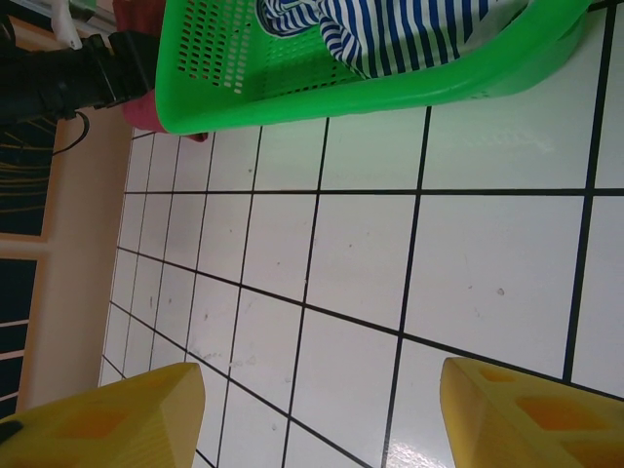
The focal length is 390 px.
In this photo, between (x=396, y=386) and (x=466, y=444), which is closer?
(x=466, y=444)

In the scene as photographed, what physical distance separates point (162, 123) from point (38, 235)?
0.459 m

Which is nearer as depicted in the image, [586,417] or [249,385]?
[586,417]

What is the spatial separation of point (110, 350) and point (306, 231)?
525mm

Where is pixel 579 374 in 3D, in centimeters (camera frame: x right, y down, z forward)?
(13.6, 6.9, 19.3)

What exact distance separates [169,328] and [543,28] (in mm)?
514

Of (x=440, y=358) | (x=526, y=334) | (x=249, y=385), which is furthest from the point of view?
(x=249, y=385)

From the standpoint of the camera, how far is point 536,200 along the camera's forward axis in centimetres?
21.5

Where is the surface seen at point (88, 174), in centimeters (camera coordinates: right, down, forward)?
(-41.1, -11.8, 70.3)

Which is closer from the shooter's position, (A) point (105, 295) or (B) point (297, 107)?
(B) point (297, 107)

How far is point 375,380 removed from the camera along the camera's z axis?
10.97 inches

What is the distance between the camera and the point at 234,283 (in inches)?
16.54

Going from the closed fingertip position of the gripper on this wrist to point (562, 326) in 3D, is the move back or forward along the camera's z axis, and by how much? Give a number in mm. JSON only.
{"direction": "forward", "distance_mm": 107}

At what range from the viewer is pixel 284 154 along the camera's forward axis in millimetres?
380

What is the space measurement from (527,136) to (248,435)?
1.153 ft

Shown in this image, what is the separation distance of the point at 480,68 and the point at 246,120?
162 mm

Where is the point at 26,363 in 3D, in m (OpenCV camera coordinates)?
(-0.499, 0.219, 0.668)

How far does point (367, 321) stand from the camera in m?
0.290

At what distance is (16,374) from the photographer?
659mm

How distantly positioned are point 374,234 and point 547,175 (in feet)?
0.393

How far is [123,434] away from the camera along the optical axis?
0.197 ft

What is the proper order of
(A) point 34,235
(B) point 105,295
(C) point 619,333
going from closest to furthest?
(C) point 619,333, (A) point 34,235, (B) point 105,295

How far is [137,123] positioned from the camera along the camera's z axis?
503mm

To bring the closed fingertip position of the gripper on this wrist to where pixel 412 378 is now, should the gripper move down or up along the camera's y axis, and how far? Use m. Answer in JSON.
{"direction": "down", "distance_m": 0.060}

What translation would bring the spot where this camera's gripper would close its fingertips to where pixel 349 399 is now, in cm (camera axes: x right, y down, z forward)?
(2.7, 8.9, 20.1)

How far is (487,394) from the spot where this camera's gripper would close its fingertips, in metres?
0.038

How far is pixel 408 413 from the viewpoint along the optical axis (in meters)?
0.258
